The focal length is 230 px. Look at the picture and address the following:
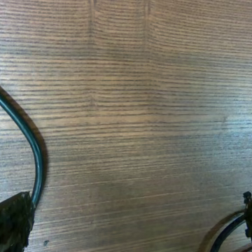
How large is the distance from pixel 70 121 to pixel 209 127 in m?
0.10

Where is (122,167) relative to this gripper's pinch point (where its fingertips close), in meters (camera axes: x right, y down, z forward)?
(-0.009, -0.004, 0.068)

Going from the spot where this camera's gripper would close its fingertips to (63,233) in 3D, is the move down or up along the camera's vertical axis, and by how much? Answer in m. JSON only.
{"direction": "down", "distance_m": 0.041}

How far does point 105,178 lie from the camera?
0.16 meters

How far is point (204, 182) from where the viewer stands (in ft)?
0.58

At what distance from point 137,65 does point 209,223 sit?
141mm

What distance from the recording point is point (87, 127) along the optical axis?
0.506 feet

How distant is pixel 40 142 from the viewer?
14.9 cm

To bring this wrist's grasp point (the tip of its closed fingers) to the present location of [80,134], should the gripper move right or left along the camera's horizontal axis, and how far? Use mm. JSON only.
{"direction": "left", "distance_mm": 37}

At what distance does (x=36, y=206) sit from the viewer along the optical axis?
153 millimetres

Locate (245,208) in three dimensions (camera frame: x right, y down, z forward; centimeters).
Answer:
(10.5, 7.2, 19.0)

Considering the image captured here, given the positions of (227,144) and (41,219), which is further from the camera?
(227,144)

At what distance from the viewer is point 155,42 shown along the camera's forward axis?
0.514ft

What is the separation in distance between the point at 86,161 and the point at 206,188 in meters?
0.10

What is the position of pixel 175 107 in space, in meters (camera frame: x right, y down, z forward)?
(0.037, -0.014, 0.165)

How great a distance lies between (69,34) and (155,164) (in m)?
0.11

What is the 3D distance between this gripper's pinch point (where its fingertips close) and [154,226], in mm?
91

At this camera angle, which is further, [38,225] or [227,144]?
[227,144]

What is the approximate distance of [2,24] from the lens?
0.14 metres

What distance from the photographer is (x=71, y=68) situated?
0.486ft

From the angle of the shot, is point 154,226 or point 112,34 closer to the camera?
point 112,34

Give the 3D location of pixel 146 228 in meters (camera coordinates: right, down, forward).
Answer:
(0.016, 0.078, 0.172)

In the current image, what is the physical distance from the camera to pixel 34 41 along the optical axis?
0.14 m

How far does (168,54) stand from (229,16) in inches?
2.29
